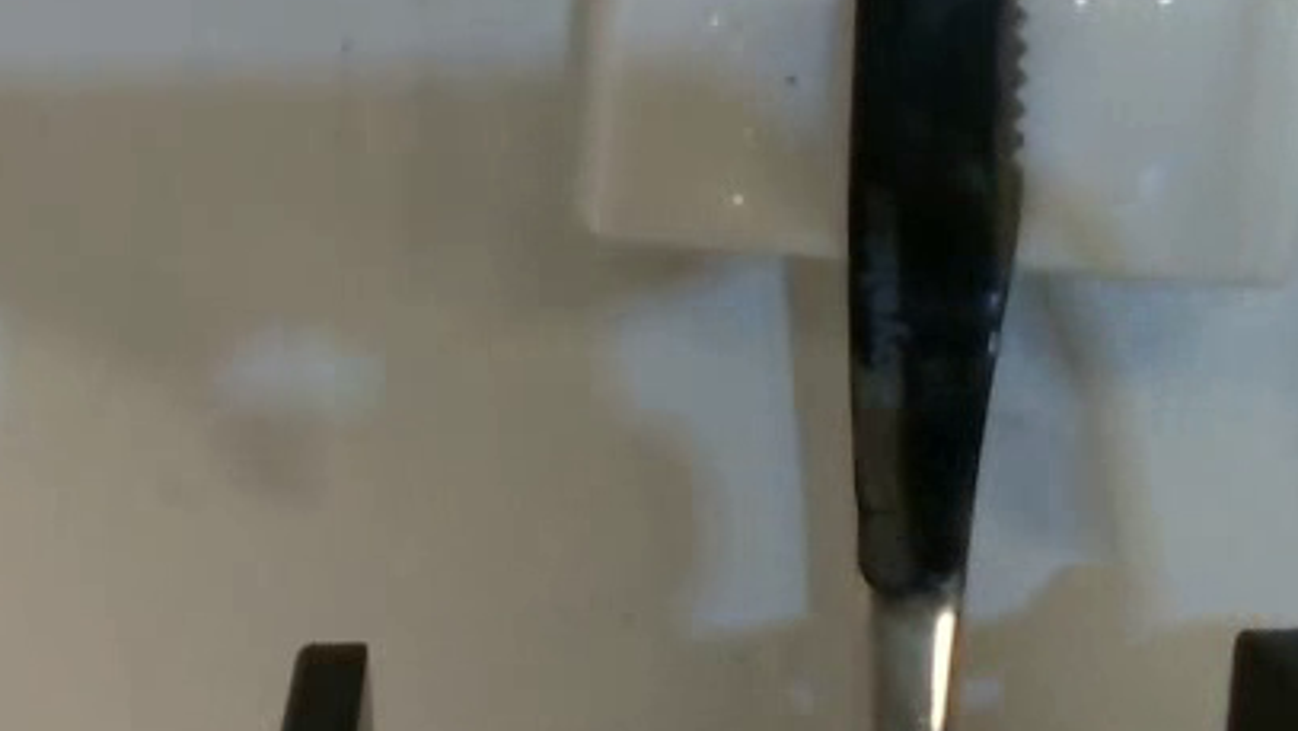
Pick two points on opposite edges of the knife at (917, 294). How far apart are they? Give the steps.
Real size ≈ 1.6 cm
Endpoints: (850, 293), (1006, 297)
Apparent size = sqrt((1006 - 850)^2 + (297 - 293)^2) = 156 px
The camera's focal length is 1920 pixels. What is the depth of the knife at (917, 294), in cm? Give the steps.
Depth = focal length * real size / apparent size = 1920 * 1.6 / 156 = 19.7 cm
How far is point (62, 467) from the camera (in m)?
0.238
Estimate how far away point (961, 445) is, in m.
0.209
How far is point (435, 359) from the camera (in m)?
0.230
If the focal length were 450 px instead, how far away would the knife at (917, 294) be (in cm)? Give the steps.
Depth = focal length * real size / apparent size = 450 * 1.6 / 156 = 4.6 cm
